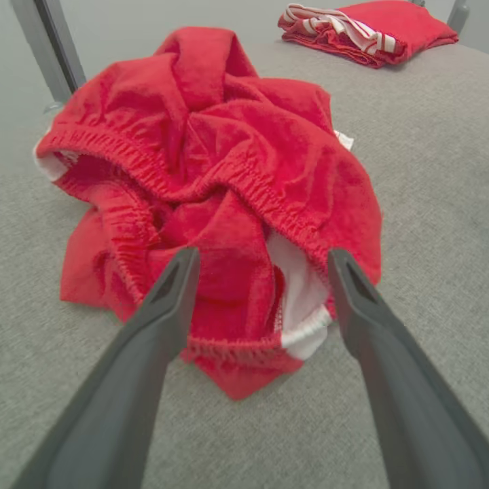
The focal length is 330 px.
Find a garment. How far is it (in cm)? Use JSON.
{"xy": [374, 32], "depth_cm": 35.8}
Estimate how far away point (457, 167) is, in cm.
25.8
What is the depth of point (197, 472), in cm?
13.0
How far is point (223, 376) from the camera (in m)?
0.138
